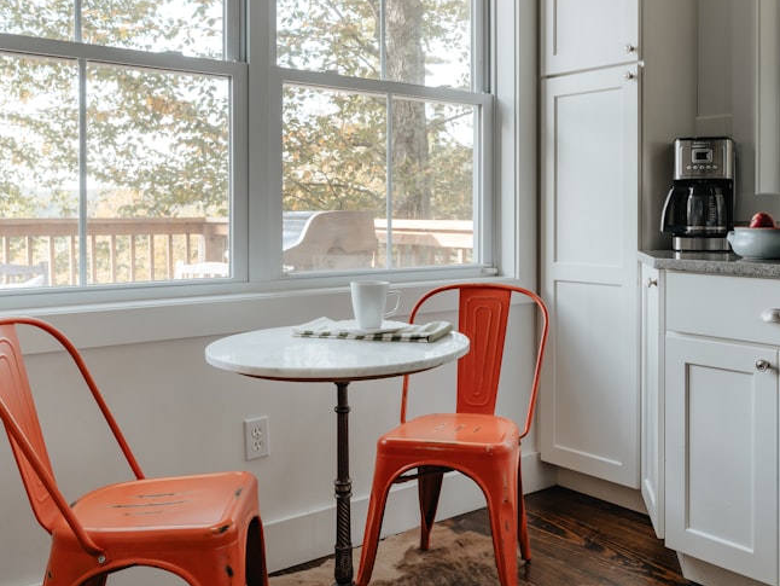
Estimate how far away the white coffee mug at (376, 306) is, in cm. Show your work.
Opposite edges: (372, 280), (372, 330)
Actual size ≈ 12.6 cm
Apparent size = 330 − 280 = 50 px
Focal length ≈ 790 px
Depth = focal length × actual size / apparent size = 790 × 12.6 / 50 = 199.1 cm
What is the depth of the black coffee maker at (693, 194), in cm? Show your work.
Opposite edges: (699, 136), (696, 252)
Actual size ≈ 40.0 cm
Apparent size = √((699 − 696)² + (252 − 136)²) = 116 px
Depth = focal length × actual size / apparent size = 790 × 40.0 / 116 = 272.4 cm
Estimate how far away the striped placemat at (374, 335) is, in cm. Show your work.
Opposite edges: (295, 328), (450, 332)
Actual size ≈ 38.9 cm
Apparent size = √((450 − 295)² + (332 − 328)²) = 155 px
Depth = focal length × actual size / apparent size = 790 × 38.9 / 155 = 198.3 cm
